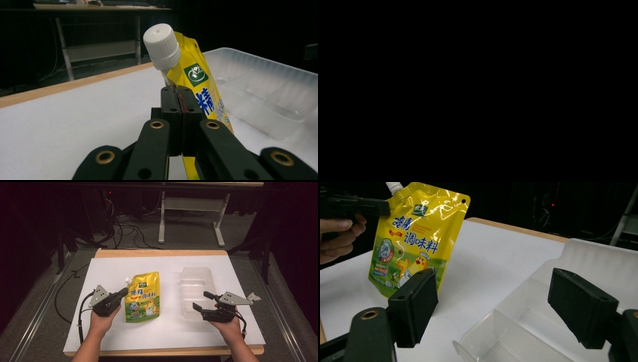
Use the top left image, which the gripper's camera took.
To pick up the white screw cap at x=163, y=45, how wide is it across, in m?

0.023m

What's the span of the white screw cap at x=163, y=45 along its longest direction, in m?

0.035m

